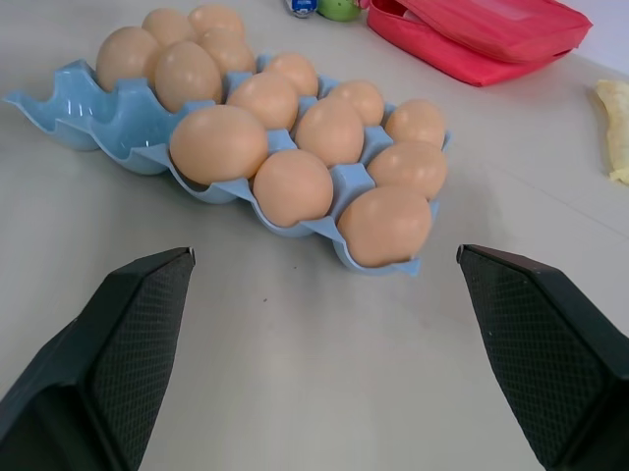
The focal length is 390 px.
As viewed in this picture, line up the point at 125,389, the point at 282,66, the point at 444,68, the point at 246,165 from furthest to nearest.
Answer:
the point at 444,68
the point at 282,66
the point at 246,165
the point at 125,389

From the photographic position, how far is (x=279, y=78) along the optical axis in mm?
203

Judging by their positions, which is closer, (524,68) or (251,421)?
(251,421)

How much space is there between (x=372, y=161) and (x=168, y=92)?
11.1cm

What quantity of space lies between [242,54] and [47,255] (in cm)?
15.4

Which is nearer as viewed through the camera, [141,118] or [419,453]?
[419,453]

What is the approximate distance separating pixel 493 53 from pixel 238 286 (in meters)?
0.33

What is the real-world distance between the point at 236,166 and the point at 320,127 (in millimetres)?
50

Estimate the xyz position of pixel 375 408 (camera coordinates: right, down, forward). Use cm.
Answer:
(2.5, 6.5, 14.5)

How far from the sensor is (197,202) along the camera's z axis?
197 mm

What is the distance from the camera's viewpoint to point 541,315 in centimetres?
6.9

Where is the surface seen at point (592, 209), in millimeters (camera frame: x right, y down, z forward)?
(194, -17, 267)

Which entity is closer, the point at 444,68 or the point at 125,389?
the point at 125,389

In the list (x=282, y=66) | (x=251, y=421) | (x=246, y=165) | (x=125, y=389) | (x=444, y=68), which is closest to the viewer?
(x=125, y=389)

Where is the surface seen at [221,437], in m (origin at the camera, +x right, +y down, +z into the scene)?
(-0.028, 0.066, 0.126)

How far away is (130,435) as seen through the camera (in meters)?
0.07

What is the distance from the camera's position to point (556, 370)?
0.07 meters

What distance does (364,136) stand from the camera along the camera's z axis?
0.21 metres

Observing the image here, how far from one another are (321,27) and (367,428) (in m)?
0.39

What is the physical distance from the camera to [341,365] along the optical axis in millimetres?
154

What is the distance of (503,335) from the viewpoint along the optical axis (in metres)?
0.08

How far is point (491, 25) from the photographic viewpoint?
14.38 inches
